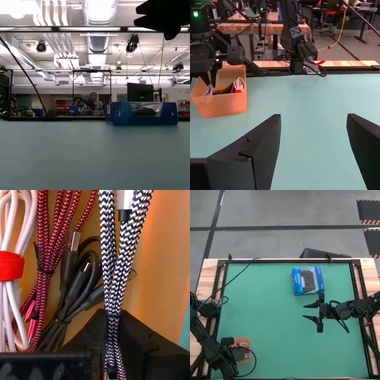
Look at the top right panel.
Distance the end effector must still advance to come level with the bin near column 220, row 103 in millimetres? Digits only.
282
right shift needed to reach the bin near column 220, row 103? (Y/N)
N
